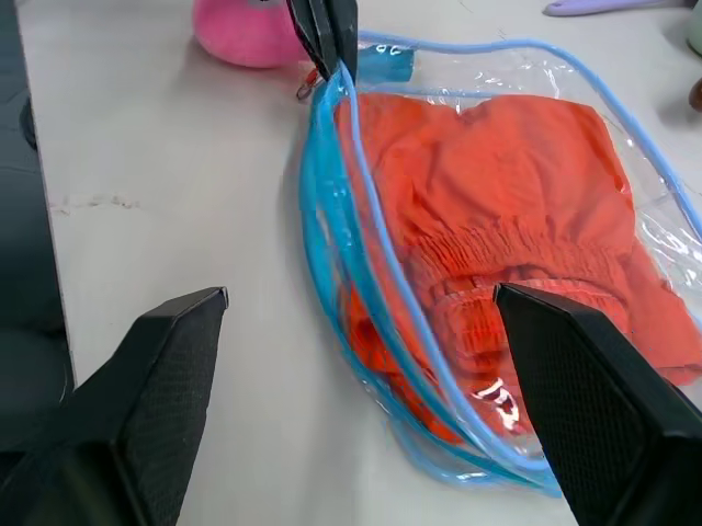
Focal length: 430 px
Query: How far away does the spot at pixel (602, 429) sit from the point where this was shot? Report lengths in cm. A rough figure will do. Return JSON.
Result: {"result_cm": 6}
Query: Estimate the camera's range to the spot at pixel (203, 375). Report lengths in cm. A rough figure will do. Return JSON.
Result: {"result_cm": 9}
Query: How far away does the spot at pixel (575, 362) sit from the point where this was shot? Report lengths in cm. A rough figure will do. Return JSON.
Result: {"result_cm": 7}
Query: What distance separates the spot at pixel (646, 345) from the spot at pixel (632, 488)? Report lengths in cm. A rough figure will do. Return JSON.
Result: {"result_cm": 18}
Query: The spot at pixel (37, 93) is how far from the camera? Report lengths in cm. A rough figure will do. Return JSON.
Result: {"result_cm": 26}
Query: does the spot at pixel (136, 220) sit closer to the lens than the spot at pixel (632, 488) does
Return JSON.
Result: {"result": false}
Query: How far away does the spot at pixel (646, 345) sit from the point where this was shot? Report lengths in cm. A rough figure will do. Return JSON.
Result: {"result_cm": 21}
